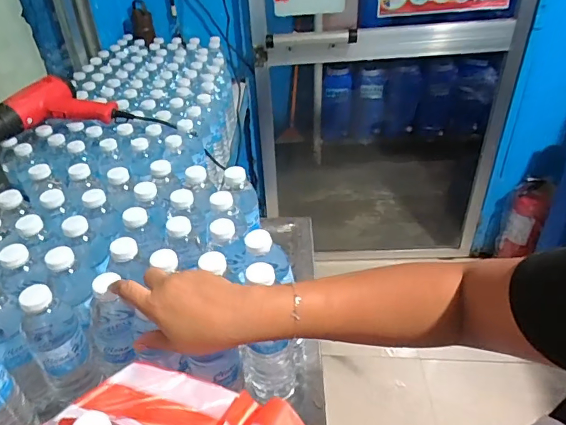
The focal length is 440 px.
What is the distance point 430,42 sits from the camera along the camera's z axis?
148.8cm

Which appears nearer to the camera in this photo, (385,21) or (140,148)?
(140,148)

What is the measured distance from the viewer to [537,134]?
1745 mm

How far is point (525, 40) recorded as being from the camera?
59.32 inches

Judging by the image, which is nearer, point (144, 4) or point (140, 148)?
point (140, 148)

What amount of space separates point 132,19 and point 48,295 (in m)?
1.210

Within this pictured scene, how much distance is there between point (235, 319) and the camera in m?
0.401

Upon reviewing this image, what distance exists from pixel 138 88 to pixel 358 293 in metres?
0.869

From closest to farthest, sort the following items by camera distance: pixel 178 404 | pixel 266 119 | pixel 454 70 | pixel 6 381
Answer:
pixel 178 404, pixel 6 381, pixel 266 119, pixel 454 70

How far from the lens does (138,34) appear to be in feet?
4.703

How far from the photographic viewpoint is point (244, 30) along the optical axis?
4.738 feet

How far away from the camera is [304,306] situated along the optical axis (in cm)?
40.4

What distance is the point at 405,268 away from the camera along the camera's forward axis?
44.0cm

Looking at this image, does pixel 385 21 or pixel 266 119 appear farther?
pixel 266 119

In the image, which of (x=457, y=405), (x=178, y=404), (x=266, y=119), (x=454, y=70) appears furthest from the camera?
(x=454, y=70)

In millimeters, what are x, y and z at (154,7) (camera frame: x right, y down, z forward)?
(-425, -675, 1428)

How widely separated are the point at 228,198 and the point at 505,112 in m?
1.478

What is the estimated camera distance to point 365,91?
99.87 inches

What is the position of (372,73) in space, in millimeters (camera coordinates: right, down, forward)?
(489, -764, 2467)

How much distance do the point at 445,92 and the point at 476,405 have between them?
1.770 metres

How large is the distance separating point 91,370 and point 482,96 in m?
2.557

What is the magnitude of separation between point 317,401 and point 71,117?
719mm

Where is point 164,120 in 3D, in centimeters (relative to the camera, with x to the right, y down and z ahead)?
(-24.5, -18.9, 89.8)
